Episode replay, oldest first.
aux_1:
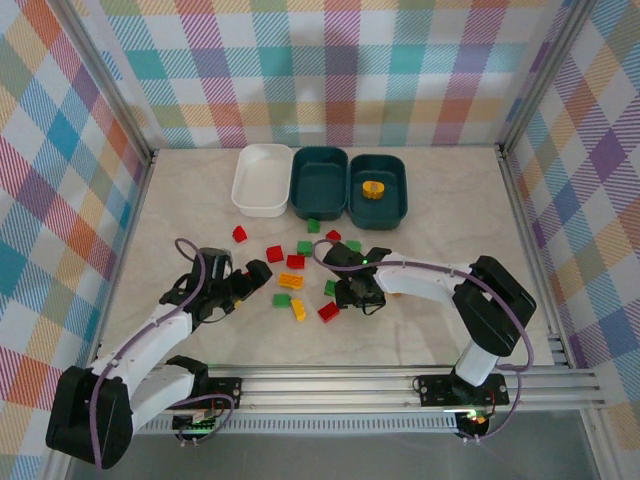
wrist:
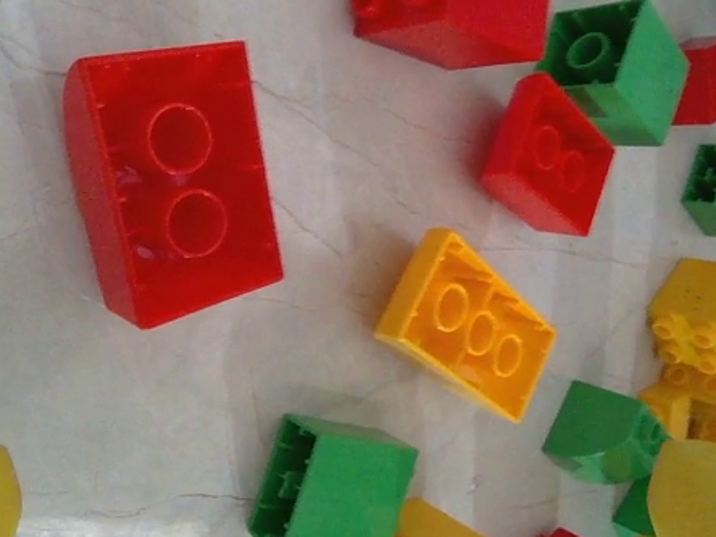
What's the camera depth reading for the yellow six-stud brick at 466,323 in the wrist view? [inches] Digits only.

6.9

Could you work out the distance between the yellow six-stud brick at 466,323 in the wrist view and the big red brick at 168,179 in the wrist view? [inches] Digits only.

3.7

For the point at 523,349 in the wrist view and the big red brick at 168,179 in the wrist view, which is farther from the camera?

point at 523,349 in the wrist view

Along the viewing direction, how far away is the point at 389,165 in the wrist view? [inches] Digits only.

6.9

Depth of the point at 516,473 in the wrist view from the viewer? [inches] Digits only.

9.5

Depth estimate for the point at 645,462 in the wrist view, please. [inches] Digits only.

9.7

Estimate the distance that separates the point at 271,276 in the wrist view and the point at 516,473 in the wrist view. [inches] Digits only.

6.2

